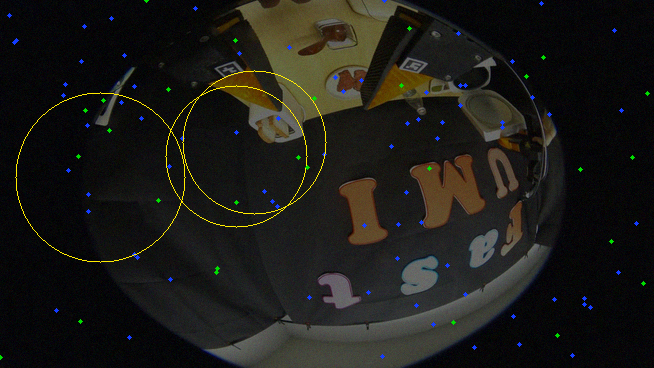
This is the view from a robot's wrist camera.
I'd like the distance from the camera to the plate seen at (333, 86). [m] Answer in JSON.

{"value_m": 0.507}

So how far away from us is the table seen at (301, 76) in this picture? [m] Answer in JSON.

{"value_m": 0.431}

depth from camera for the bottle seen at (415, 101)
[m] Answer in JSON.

{"value_m": 0.434}

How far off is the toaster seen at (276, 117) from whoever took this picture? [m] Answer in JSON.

{"value_m": 0.440}

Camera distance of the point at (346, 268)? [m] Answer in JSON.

{"value_m": 0.637}

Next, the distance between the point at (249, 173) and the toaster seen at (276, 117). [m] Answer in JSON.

{"value_m": 0.523}

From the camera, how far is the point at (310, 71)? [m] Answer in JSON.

{"value_m": 0.414}

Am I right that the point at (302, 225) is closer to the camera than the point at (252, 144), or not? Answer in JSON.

{"value": true}

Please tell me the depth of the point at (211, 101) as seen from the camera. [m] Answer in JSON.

{"value_m": 0.625}

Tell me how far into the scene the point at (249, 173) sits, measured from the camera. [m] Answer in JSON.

{"value_m": 0.849}

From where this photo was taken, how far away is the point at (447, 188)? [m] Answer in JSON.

{"value_m": 0.560}

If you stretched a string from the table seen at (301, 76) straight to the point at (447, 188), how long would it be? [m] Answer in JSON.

{"value_m": 0.758}

